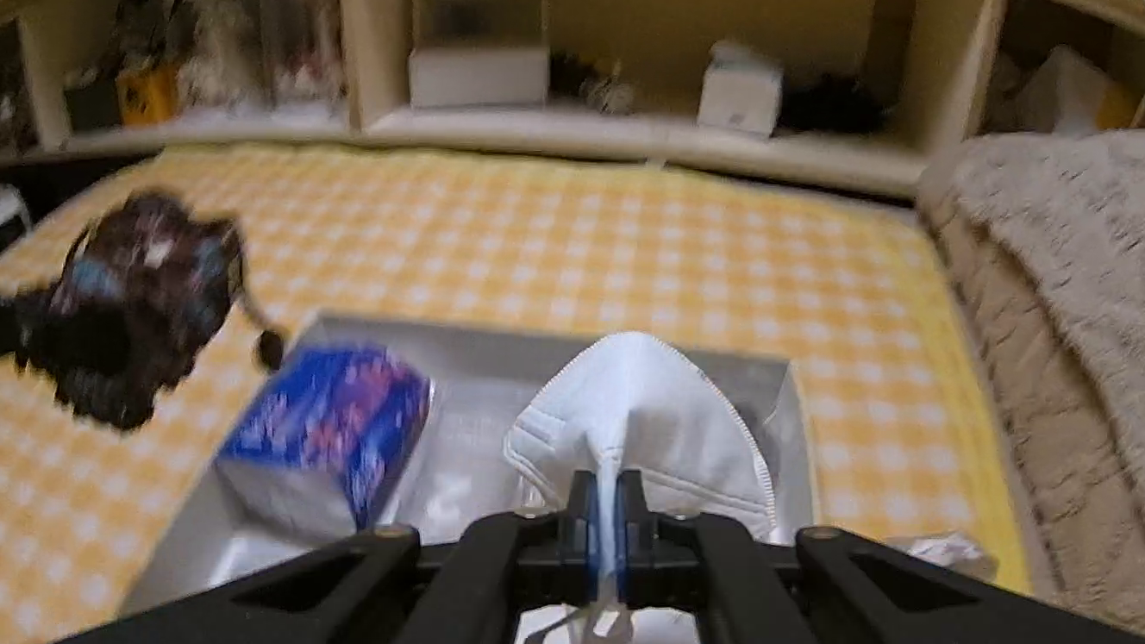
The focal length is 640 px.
[request] How much jaw opening does the box at (742, 99) require? Reply in plain English.
[reply] It measures about 9.2 cm.
[request] the depth at the box at (742, 99)? Reply in plain English.
[reply] It's roughly 70.0 cm from the lens.
